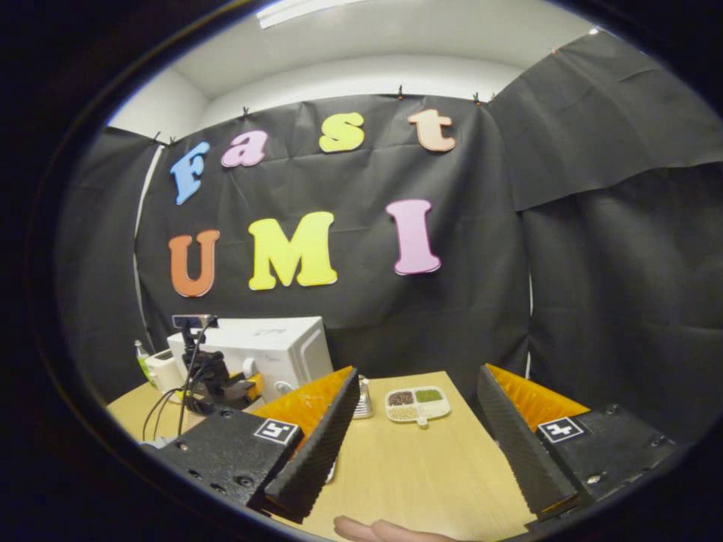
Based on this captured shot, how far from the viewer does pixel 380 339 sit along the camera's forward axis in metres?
0.81

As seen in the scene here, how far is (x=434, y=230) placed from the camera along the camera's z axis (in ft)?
2.66

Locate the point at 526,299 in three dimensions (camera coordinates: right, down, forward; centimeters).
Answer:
(59.3, 12.1, 73.0)

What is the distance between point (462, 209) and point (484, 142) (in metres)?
0.40

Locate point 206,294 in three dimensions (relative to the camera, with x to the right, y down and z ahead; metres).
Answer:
(-0.657, 0.103, 0.860)

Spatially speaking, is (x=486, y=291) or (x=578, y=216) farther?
(x=486, y=291)

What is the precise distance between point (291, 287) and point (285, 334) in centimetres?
32.1

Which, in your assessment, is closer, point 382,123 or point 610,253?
point 610,253

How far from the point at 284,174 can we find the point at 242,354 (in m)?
0.77

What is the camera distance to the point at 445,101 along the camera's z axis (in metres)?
0.87

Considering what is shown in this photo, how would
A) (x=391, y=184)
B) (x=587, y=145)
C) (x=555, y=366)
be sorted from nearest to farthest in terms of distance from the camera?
1. (x=587, y=145)
2. (x=555, y=366)
3. (x=391, y=184)

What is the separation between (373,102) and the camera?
0.89 metres

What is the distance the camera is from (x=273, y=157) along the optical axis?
0.90m

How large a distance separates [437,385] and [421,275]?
1.368 ft

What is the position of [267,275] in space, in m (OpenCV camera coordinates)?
(-0.358, 0.016, 0.873)

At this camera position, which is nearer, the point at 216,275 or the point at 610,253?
the point at 610,253

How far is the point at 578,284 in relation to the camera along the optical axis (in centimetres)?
48.2

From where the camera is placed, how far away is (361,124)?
2.885 feet

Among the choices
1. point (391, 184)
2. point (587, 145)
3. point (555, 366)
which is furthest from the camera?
point (391, 184)

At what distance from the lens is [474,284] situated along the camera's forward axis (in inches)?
31.18

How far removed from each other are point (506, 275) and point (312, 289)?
699 millimetres

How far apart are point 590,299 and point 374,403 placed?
685 millimetres

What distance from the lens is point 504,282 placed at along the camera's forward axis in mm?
752
